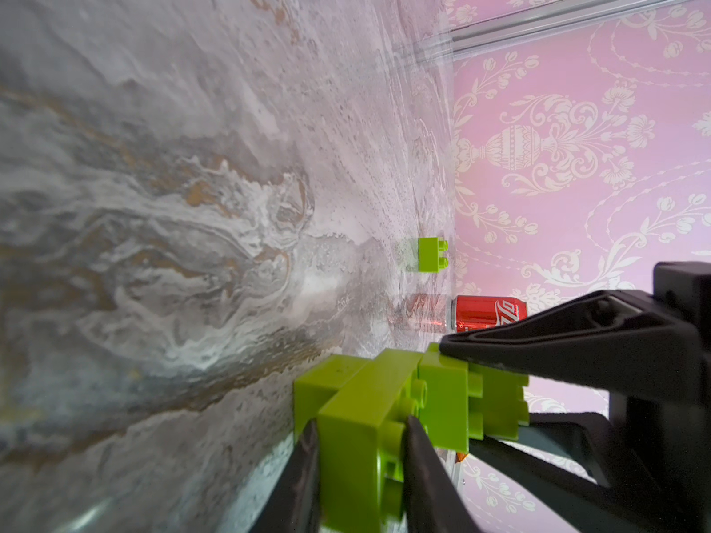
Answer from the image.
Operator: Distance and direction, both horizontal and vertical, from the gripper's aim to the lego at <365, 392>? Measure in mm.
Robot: 0 millimetres right; 8 millimetres up
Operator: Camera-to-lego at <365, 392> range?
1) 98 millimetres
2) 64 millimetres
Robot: 1
